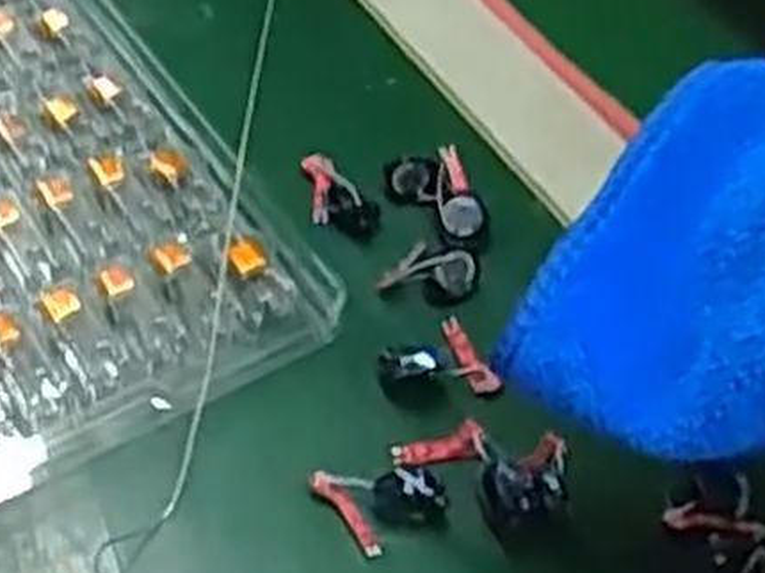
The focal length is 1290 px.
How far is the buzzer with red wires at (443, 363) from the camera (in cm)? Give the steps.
Edges: (389, 399), (479, 353)
Actual span ≈ 2.8 cm
Span in the image = √((479 - 389)² + (399 - 353)²) = 101 px
Depth = focal length × actual span / span in the image = 1290 × 2.8 / 101 = 35.8 cm
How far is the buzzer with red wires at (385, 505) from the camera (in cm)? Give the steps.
Edges: (310, 492), (445, 492)
Actual span ≈ 3.5 cm
Span in the image = 445 - 310 = 135 px
Depth = focal length × actual span / span in the image = 1290 × 3.5 / 135 = 33.4 cm
